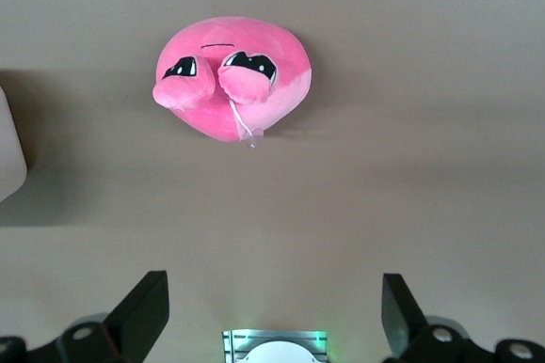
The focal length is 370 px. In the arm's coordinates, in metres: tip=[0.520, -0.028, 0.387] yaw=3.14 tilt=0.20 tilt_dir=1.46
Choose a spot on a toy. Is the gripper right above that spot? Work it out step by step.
Toy: pixel (231, 77)
Spot straight below the gripper: (298, 107)
Error right in the picture ≈ -0.056 m
Error up in the picture ≈ 0.068 m
Picture right, in the arm's axes = (cos(yaw), sin(yaw)) = (cos(3.14), sin(3.14)) = (-1.000, 0.002)
Picture up, in the arm's axes = (-sin(yaw), cos(yaw)) = (-0.002, -1.000)
Move = error right × picture right + error up × picture up = -0.056 × (-1.000, 0.002) + 0.068 × (-0.002, -1.000) = (0.056, -0.068) m
New position = tip + move = (0.520, -0.028) + (0.056, -0.068) = (0.576, -0.096) m
Length of the move = √(0.056² + (-0.068)²) = 0.088 m
Lined up (within 0.02 m)? 0.088 ≥ 0.02, so no
